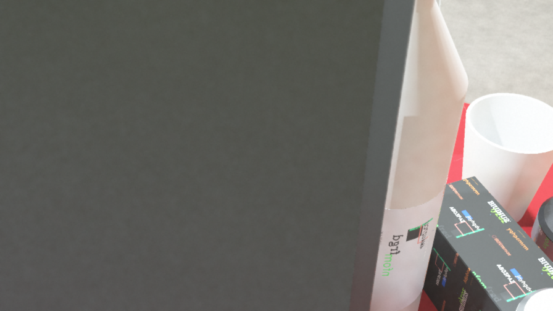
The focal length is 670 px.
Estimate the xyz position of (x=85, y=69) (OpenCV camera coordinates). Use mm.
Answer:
(-74, -33, 259)

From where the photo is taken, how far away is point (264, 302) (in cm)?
32.3

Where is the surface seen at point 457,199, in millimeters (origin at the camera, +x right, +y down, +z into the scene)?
(151, 37, 558)

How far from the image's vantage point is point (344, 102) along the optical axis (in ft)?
0.772

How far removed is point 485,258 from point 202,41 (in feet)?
1.154

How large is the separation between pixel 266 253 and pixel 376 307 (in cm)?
23.9

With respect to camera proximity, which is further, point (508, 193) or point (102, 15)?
point (508, 193)

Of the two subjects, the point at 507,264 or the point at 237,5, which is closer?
the point at 237,5

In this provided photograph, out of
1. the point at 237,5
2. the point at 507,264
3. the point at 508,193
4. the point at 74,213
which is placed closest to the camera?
the point at 237,5

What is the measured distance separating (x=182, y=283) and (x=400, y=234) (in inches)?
7.23

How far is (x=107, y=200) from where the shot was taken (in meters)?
0.306

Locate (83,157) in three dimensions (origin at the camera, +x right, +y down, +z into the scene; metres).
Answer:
(-0.084, 0.001, 0.292)

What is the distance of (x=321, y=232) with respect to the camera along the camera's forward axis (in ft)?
0.922

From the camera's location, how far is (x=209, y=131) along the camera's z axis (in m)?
0.262

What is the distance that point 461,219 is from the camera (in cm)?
54.1

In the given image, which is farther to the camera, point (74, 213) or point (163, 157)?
point (74, 213)

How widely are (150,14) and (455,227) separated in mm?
370

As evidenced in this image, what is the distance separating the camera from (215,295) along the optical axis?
331 mm

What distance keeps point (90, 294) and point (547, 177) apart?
51.2 cm

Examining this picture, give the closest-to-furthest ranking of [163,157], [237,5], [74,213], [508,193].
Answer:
1. [237,5]
2. [163,157]
3. [74,213]
4. [508,193]

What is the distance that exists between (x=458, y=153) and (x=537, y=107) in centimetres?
12.0

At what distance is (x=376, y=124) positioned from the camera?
0.238 m

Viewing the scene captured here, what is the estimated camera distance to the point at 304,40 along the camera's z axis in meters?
0.224
